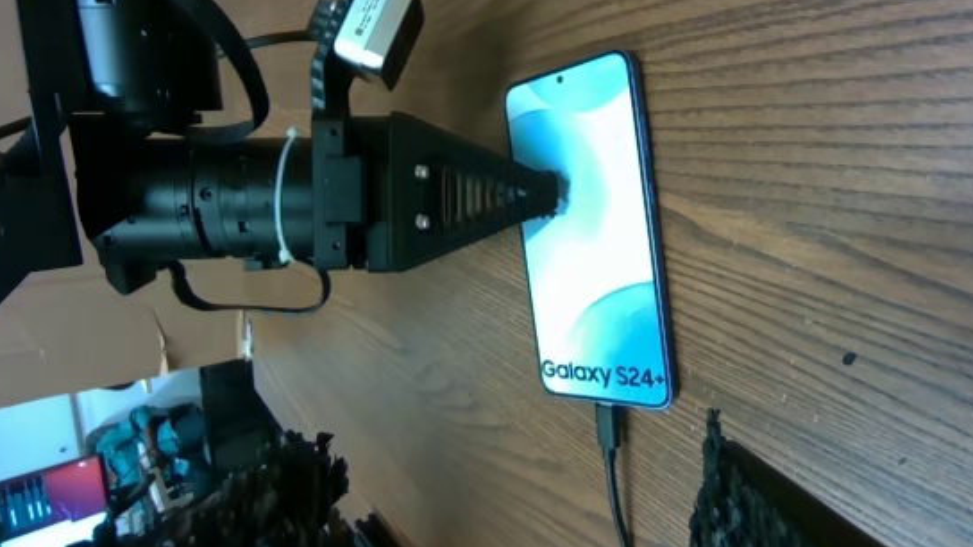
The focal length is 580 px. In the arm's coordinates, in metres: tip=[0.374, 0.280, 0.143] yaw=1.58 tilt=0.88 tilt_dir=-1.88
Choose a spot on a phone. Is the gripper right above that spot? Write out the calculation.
Phone: pixel (594, 258)
Where the gripper would land: (865, 307)
Gap right in the picture ≈ -0.115 m
Gap up in the picture ≈ 0.000 m
Picture right, in the arm's axes = (cos(yaw), sin(yaw)) = (cos(1.58), sin(1.58)) = (-0.009, 1.000)
Picture up, in the arm's axes = (-sin(yaw), cos(yaw)) = (-1.000, -0.009)
Move = gap right × picture right + gap up × picture up = -0.115 × (-0.009, 1.000) + 0.000 × (-1.000, -0.009) = (0.001, -0.115) m
Goal = tip + move = (0.374, 0.280) + (0.001, -0.115) = (0.375, 0.165) m
Length of the move = √(0.001² + (-0.115)²) = 0.115 m
Lined up (within 0.02 m)? 0.115 ≥ 0.02, so no
